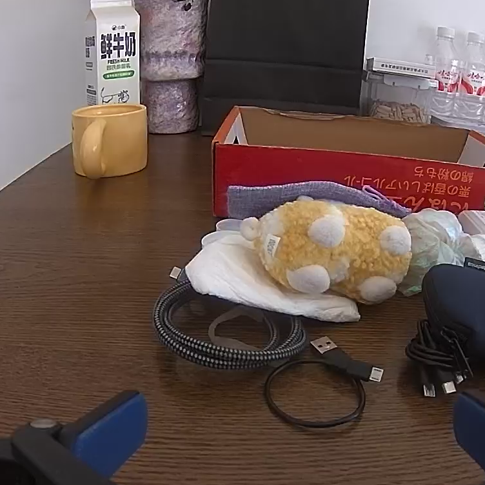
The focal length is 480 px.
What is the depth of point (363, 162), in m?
0.413
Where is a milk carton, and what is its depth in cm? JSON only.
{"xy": [111, 23], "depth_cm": 61.0}
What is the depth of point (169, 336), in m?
0.241
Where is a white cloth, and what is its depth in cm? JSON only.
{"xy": [226, 267], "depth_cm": 27.4}
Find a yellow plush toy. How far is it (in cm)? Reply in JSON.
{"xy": [316, 247], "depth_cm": 27.3}
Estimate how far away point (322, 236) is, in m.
0.272
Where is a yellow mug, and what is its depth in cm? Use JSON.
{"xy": [108, 134], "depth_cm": 50.6}
